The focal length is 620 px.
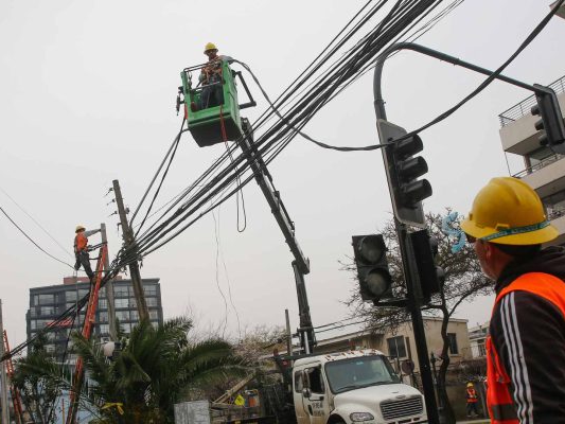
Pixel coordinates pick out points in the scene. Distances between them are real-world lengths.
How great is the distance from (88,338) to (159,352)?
3.43 meters

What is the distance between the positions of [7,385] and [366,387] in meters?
22.8

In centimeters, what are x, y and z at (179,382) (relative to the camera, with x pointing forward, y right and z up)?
(1488, -247, -408)

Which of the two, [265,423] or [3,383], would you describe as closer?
[265,423]

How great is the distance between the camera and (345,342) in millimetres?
39023

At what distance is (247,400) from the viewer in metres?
20.4

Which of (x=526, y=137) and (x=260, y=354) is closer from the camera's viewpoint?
(x=526, y=137)

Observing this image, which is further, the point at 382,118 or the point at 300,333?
the point at 300,333

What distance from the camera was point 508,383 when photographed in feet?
6.87

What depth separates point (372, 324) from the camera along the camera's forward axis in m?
25.1

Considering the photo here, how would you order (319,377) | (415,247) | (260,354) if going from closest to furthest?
(415,247) < (319,377) < (260,354)

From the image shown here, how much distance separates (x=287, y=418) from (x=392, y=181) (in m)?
10.0

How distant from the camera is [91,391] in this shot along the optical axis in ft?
50.7

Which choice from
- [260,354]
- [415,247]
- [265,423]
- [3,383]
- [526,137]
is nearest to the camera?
[415,247]

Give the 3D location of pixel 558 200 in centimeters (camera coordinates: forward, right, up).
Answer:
(3028, 1335, 54)

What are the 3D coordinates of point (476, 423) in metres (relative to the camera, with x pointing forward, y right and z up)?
(20.93, 6.51, -7.09)

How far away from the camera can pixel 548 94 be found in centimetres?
870

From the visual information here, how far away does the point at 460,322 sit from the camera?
41155 millimetres

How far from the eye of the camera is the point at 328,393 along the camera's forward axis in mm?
13146

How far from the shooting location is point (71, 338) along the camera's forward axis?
52.3 feet

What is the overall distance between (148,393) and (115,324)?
4.25m

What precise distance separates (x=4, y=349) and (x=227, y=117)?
64.8ft

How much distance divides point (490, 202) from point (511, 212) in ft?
0.28
